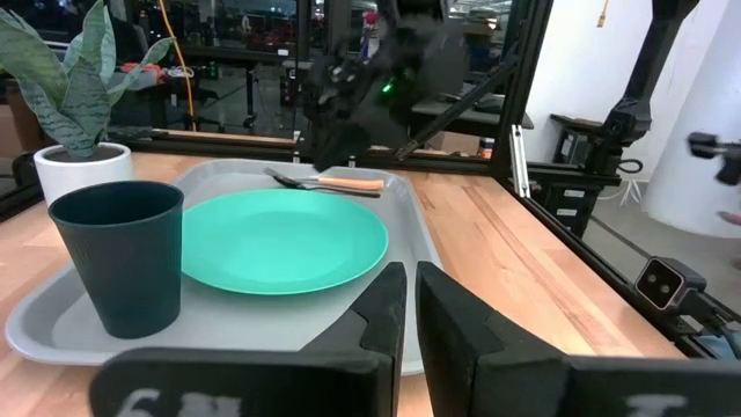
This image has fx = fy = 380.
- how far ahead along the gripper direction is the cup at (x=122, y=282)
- The cup at (x=122, y=282) is 13.5 cm ahead.
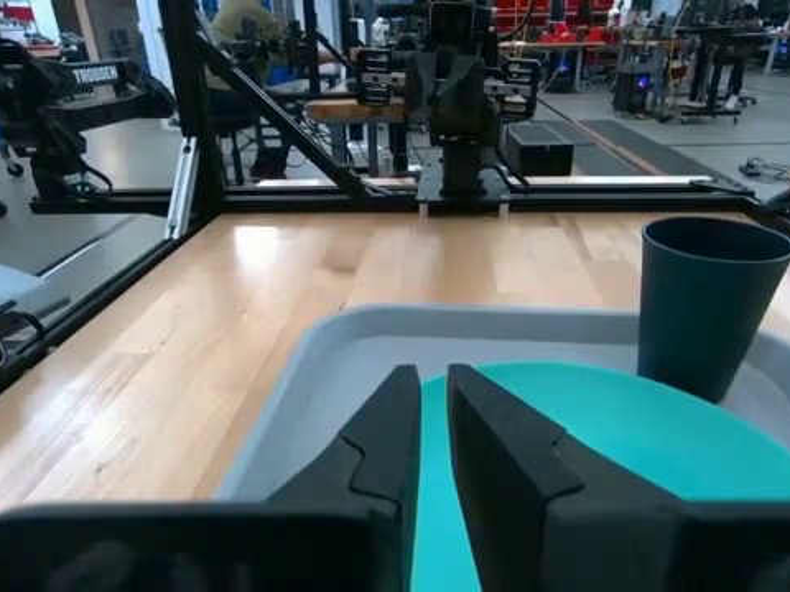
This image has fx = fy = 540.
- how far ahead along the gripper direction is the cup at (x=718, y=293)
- The cup at (x=718, y=293) is 18.5 cm ahead.
